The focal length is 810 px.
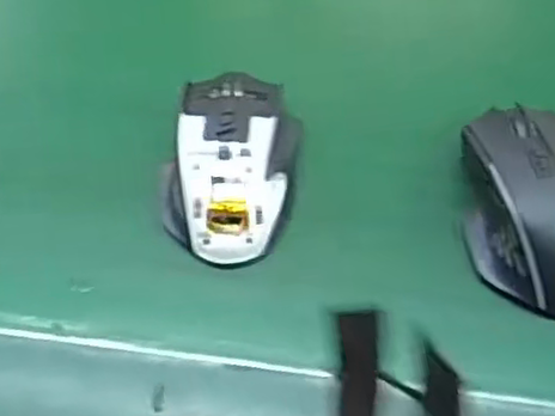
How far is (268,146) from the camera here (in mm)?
438

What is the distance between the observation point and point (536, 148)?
0.427m

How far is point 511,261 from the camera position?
1.393 ft

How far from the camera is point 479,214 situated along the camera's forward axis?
443 millimetres

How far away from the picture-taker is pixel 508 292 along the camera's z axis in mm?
430

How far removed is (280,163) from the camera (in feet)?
1.462

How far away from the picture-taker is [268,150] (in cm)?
43.9

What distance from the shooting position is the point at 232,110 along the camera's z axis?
0.443 meters
